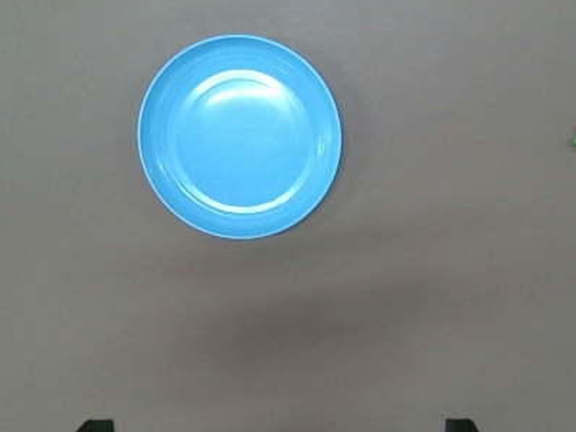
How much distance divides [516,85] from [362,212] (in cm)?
20.1

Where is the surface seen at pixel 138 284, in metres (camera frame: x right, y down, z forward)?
(-0.159, 0.073, 0.605)

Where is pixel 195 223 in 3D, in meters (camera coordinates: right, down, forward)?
(-0.093, 0.008, 0.568)

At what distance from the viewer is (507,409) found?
61.9cm

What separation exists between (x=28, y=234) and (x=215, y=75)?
25.9 cm

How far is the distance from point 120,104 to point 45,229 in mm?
156

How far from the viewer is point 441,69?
21.65 inches

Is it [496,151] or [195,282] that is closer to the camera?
[496,151]

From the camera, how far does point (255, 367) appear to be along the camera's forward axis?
61.9 cm

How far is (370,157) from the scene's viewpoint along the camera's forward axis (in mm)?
570

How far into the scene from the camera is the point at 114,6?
0.551m

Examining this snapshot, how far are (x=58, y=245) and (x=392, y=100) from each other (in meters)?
0.379

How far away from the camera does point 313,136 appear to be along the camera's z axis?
559mm

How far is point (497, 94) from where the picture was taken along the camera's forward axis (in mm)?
552

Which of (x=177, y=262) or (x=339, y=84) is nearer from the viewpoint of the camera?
(x=339, y=84)

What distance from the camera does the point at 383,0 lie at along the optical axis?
0.539 metres

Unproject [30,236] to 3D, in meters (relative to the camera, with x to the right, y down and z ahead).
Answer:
(-0.270, 0.022, 0.599)

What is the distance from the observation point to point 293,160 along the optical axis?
56.7 centimetres

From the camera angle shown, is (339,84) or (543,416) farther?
(543,416)

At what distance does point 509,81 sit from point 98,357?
525 mm

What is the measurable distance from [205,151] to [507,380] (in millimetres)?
416
